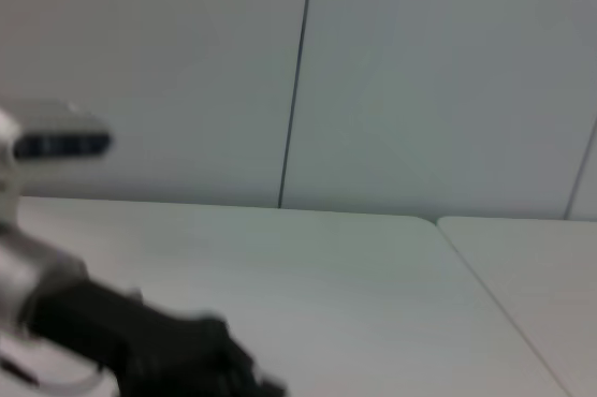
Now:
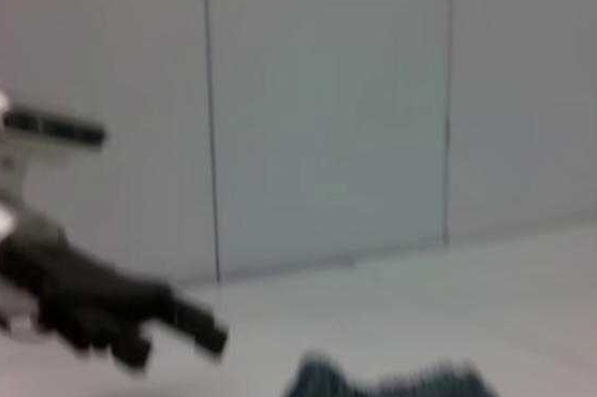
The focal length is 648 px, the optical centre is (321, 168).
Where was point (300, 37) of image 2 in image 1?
out of view
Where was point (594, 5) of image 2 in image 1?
out of view
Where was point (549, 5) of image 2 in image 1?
out of view
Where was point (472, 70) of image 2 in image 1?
out of view
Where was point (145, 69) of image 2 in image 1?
out of view
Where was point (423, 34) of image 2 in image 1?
out of view
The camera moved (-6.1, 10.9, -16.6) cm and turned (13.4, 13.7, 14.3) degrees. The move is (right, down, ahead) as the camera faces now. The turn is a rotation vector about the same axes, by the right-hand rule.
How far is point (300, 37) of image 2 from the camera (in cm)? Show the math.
In image 1: out of view, so can't triangulate
Depth by eye ≈ 87.6 cm
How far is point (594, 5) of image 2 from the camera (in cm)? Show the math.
In image 1: out of view, so can't triangulate
Depth by eye ≈ 111.2 cm
